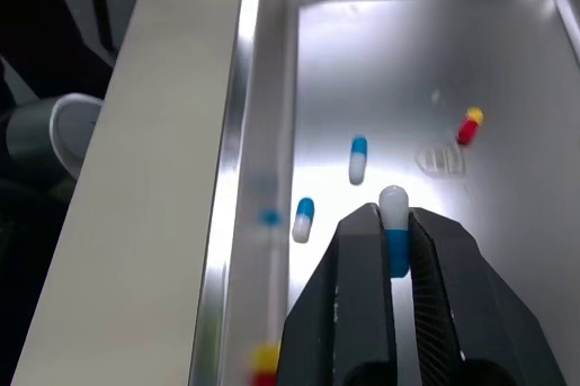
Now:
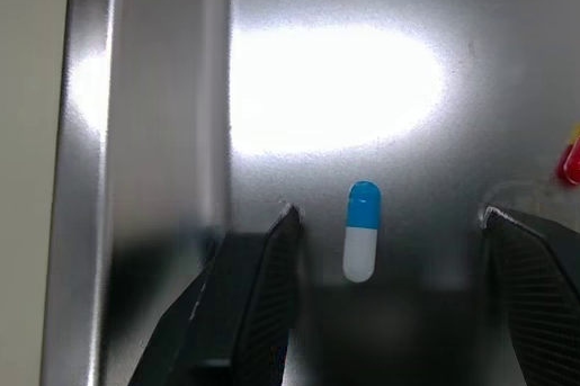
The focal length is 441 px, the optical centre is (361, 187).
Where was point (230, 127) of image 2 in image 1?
[296, 106]
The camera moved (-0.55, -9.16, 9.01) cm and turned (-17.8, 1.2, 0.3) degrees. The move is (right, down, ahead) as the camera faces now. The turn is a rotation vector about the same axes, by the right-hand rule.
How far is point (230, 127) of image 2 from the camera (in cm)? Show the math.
Match in image 1: (296, 106)
Lens distortion: small
Corrected for the turn = (296, 106) rotated by (17.8, -1.2, -0.3) degrees = (277, -50)
Disparity in y = -50 - 127 = -177 px
Pixels from centre = -50 - 187 = -237 px
Depth = (focal length * move down - pixels from centre * move ahead) / disparity = (441 * (-9.16) - (-237) * 9.01) / (-177) = (-4039.56 - (-2135.37)) / (-177) = -1904.19 / (-177) = 10.8 cm
